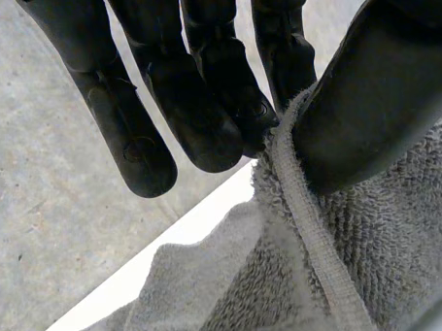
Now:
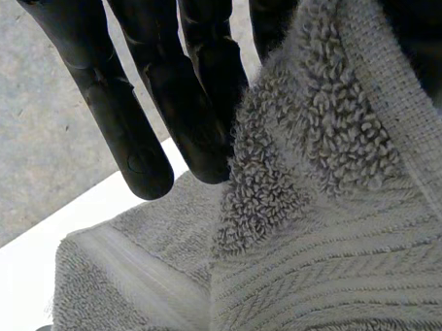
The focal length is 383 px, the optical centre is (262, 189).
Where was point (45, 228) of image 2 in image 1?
out of view
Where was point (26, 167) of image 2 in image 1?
out of view
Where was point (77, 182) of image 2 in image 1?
[33, 322]
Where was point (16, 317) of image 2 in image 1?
out of view
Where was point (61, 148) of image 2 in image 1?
[13, 283]
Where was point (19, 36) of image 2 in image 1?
out of view
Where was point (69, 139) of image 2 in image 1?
[22, 270]
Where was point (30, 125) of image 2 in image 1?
out of view
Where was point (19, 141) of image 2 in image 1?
out of view
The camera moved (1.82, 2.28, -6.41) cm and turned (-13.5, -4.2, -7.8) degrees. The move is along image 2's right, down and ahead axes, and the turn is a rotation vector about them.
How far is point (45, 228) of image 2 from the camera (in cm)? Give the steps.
Match in image 1: out of view, so can't triangulate
Depth ≈ 56.4 cm
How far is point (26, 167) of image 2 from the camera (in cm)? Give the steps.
Match in image 1: out of view, so can't triangulate
Depth ≈ 57.8 cm
